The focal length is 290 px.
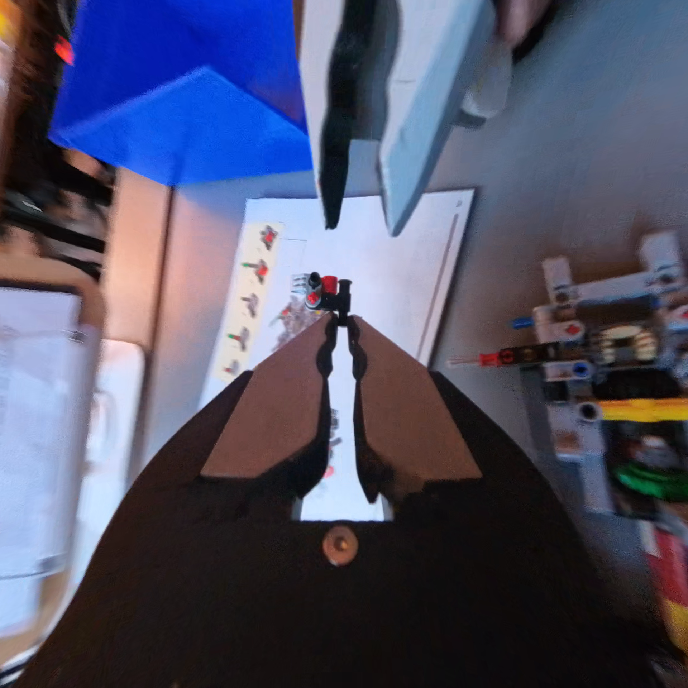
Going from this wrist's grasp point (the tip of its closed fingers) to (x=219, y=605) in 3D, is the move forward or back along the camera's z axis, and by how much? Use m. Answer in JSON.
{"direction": "back", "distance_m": 0.109}

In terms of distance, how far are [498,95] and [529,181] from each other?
0.055 metres

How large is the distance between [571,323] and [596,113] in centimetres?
11.0

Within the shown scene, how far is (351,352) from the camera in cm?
13.0

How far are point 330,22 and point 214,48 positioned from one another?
35.3 centimetres

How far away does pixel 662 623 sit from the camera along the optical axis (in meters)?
0.113

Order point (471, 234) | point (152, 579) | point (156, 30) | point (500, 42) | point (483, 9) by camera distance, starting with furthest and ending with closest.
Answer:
point (156, 30) > point (471, 234) > point (500, 42) > point (483, 9) > point (152, 579)

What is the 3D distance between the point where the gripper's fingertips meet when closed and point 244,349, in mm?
132

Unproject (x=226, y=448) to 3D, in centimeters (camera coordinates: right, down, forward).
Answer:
(-2.9, 2.6, 7.0)

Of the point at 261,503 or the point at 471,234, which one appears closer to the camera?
the point at 261,503

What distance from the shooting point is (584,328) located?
116mm

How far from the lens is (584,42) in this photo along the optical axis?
14.6 cm

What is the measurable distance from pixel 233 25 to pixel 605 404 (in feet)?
1.586

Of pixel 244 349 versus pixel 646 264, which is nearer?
pixel 646 264

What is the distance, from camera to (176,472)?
65 millimetres

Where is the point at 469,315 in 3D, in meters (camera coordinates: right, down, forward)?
(0.071, -0.016, 0.162)

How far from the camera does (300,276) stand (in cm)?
14.1

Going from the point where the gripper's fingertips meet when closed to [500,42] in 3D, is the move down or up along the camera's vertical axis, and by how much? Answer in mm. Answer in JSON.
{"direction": "up", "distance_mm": 91}

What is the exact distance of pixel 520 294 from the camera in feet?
0.493

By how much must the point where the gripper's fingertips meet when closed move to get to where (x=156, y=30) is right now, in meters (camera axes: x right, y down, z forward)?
(-0.210, -0.336, 0.171)

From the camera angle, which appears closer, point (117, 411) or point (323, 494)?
point (323, 494)

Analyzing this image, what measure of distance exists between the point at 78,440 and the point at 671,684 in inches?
15.17

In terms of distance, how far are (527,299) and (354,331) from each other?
0.095 m

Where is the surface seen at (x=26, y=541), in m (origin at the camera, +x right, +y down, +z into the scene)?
(-0.263, 0.163, 0.239)

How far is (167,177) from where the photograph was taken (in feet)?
1.082

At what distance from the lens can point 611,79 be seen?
5.45 inches

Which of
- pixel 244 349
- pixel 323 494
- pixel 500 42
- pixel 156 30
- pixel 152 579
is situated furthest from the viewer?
pixel 156 30
